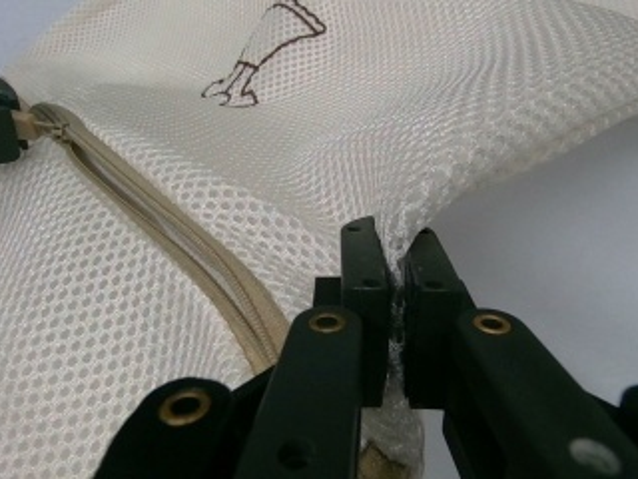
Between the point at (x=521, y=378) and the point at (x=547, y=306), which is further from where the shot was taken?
point at (x=547, y=306)

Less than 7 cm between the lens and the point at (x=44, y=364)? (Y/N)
N

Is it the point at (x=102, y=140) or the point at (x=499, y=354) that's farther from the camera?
point at (x=102, y=140)

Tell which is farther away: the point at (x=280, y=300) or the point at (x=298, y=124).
point at (x=298, y=124)

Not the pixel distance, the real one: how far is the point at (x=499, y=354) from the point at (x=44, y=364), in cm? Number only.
12

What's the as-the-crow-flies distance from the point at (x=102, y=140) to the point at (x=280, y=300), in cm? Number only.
11

